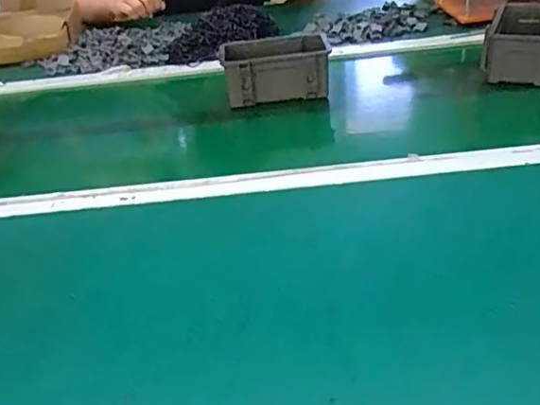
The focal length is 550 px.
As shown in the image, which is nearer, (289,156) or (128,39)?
(289,156)

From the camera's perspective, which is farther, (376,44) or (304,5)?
(304,5)

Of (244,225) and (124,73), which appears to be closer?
(244,225)

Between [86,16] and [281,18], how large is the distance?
466 mm

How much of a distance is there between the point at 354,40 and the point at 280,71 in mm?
289

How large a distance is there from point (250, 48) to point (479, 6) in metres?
0.581

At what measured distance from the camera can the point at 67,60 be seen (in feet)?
3.668

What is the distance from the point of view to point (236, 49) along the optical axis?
913mm

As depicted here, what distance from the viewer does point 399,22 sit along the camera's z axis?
1.125 meters

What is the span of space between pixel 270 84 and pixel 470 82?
0.502 m

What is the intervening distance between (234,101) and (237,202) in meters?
0.268

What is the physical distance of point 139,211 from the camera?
2.144 feet

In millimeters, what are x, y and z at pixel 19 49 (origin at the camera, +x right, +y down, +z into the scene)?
(-525, -320, 1158)

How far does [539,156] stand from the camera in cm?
67.5

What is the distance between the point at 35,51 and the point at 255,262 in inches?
31.42

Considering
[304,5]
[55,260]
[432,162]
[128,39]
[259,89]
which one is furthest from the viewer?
[304,5]

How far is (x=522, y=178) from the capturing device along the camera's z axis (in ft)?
2.107

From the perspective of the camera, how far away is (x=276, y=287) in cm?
65.3

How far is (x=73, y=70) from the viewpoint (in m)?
1.103

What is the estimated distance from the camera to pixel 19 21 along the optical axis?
124.7 centimetres

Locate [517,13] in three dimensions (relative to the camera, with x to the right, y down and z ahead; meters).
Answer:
(0.423, -0.322, 0.949)

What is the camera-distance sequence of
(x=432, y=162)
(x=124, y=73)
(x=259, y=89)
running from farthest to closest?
(x=124, y=73) > (x=259, y=89) > (x=432, y=162)

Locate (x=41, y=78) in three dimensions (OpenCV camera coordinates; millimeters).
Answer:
(-449, -244, 1085)
